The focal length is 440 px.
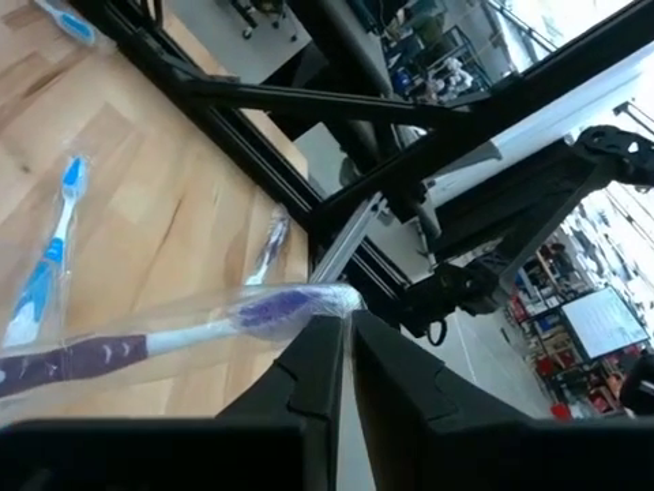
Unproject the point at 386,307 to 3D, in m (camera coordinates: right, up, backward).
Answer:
(0.090, -0.096, -0.686)

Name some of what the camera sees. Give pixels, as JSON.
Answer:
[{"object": "thin wrapped blue-and-white toothbrush", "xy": [126, 347]}]

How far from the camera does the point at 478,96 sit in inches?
18.68

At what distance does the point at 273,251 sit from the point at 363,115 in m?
0.17

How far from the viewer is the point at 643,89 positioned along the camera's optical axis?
12.680ft

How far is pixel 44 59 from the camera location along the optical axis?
0.33 metres

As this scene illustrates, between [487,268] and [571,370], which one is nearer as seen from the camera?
[487,268]

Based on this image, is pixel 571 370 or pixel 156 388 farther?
pixel 571 370

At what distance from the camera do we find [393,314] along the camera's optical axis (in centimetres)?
69.7

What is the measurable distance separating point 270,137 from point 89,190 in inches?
13.53

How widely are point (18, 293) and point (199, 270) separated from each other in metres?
0.15

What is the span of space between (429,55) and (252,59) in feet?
7.07

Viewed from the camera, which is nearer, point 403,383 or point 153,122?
point 403,383

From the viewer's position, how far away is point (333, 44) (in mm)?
784

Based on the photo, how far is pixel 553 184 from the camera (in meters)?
0.65

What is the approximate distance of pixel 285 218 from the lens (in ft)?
1.72

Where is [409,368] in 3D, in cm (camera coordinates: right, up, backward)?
(1.4, -2.1, -7.4)

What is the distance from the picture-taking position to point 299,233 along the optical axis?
54.6 cm
